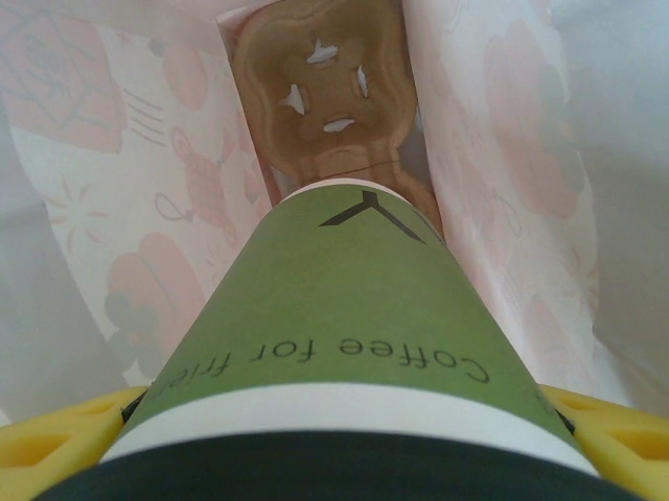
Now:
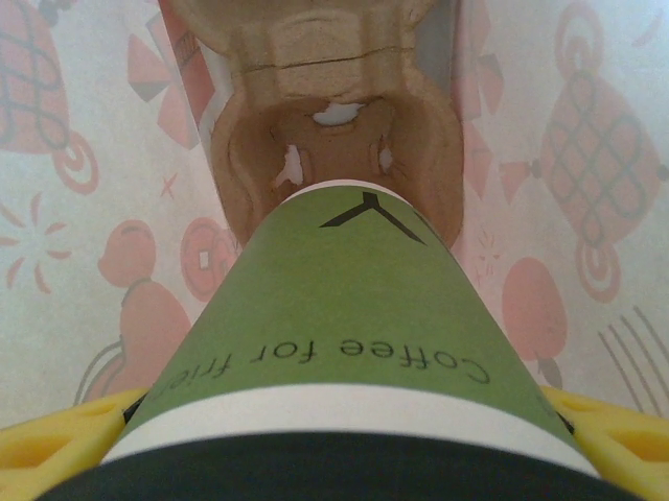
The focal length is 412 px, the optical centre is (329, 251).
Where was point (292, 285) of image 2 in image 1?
moved
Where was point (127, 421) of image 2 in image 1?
on the gripper
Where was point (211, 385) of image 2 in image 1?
on the gripper
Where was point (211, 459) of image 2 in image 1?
on the gripper
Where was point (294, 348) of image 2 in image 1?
on the gripper
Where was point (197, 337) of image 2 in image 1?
on the gripper
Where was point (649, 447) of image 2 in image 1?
on the gripper
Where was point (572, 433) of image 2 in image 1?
on the gripper
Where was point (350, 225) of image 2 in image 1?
moved
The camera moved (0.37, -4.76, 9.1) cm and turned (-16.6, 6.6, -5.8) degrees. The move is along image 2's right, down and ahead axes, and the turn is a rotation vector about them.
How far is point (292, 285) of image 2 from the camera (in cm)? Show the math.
Match in image 1: it moved, so can't triangulate
Estimated depth ≈ 7.2 cm
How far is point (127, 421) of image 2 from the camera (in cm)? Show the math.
Match in image 1: it moves with the camera, so can't triangulate
Estimated depth ≈ 7.4 cm
